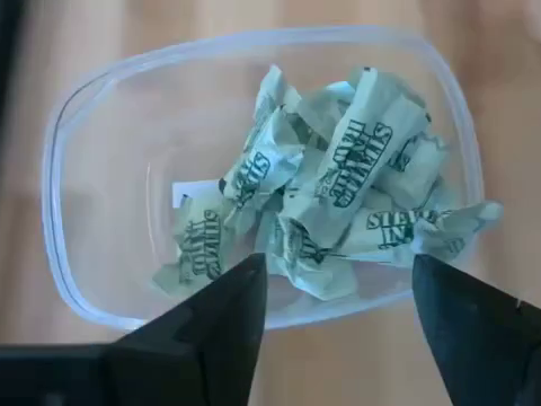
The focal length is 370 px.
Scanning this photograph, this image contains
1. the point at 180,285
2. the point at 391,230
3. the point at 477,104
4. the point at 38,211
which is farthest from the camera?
the point at 38,211

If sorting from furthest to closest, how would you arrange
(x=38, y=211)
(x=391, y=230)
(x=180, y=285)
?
(x=38, y=211) > (x=180, y=285) > (x=391, y=230)

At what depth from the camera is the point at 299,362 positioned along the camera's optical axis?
0.150 m

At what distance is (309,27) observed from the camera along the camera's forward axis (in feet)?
0.624

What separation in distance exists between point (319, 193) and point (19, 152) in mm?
161

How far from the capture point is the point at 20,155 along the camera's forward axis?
19.6 cm

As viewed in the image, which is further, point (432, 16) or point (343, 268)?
point (432, 16)

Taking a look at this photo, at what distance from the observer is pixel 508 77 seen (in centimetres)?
16.7

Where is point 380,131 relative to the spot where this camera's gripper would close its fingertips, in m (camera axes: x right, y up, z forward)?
(0.016, 0.045, 0.014)

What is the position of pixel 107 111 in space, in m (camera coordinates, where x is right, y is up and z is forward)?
(-0.082, 0.047, 0.195)

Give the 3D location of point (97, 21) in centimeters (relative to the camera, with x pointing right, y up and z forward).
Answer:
(-9.4, 9.9, 21.0)

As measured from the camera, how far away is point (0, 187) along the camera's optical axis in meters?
0.192

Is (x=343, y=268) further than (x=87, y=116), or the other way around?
(x=87, y=116)

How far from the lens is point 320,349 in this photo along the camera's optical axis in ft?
0.493

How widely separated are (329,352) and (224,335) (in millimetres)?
95

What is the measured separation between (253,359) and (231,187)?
7.0cm

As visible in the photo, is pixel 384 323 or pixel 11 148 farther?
pixel 11 148

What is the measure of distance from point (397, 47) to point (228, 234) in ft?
0.414

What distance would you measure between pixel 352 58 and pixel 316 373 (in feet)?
0.491

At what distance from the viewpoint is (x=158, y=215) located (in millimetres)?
176

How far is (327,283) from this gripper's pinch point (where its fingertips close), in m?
0.028

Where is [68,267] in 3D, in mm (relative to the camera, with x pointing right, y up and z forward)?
(-92, -30, 177)

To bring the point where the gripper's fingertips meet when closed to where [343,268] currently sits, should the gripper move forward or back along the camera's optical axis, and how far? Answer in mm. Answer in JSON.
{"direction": "forward", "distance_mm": 28}

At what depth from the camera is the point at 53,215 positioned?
18.5 centimetres

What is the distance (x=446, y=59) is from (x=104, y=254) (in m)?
0.190

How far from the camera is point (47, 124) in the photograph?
19.8 cm

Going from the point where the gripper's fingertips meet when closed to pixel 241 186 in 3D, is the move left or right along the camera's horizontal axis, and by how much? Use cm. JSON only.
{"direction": "left", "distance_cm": 3.2}
